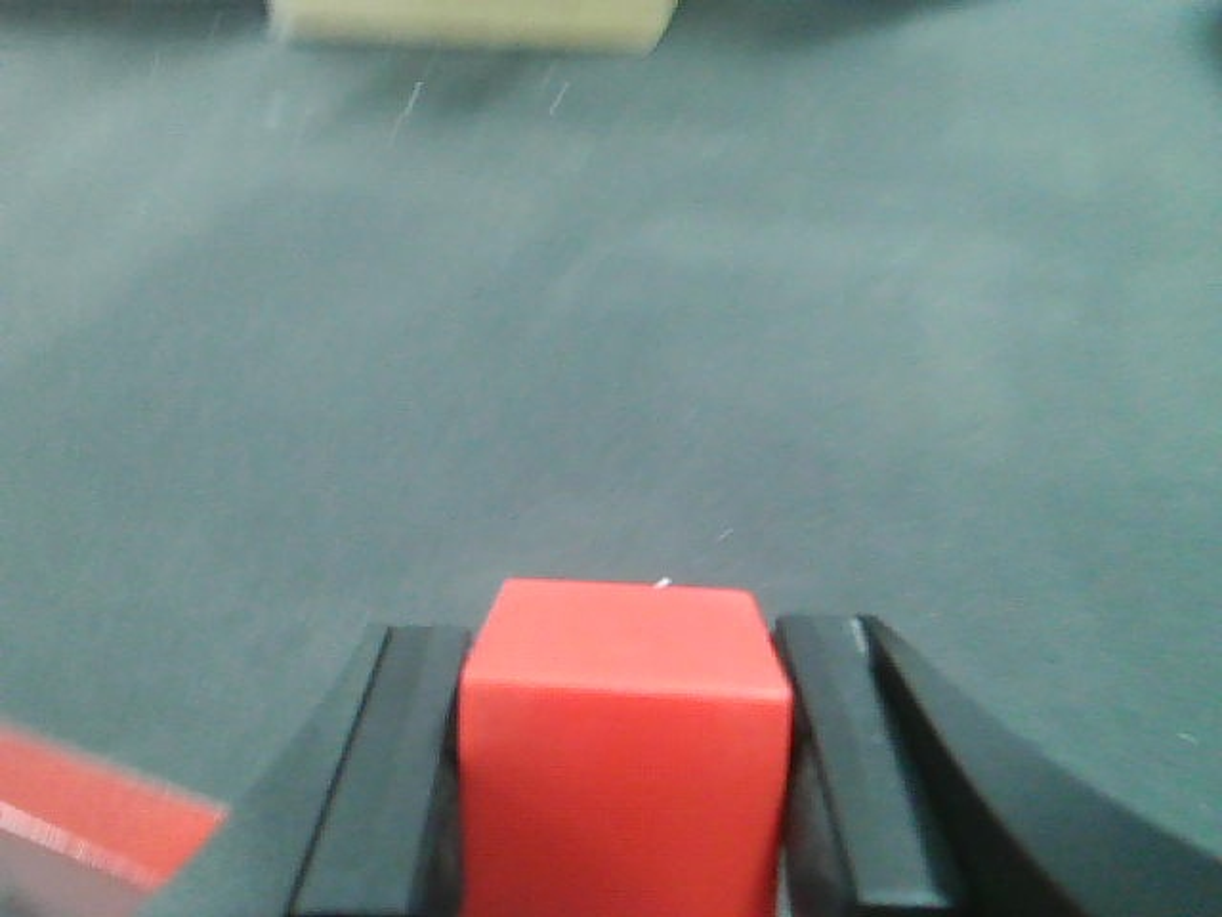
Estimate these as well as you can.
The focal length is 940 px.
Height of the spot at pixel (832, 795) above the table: 9.9 in
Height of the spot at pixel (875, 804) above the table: 9.9 in
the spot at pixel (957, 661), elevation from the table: 0.0 in
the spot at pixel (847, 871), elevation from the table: 10.0 in
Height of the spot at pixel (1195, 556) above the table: 0.0 in
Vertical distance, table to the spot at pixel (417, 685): 9.8 in
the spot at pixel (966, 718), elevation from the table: 9.9 in
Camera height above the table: 13.1 in
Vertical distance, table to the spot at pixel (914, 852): 10.0 in
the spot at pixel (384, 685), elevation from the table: 9.8 in
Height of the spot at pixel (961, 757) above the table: 10.0 in
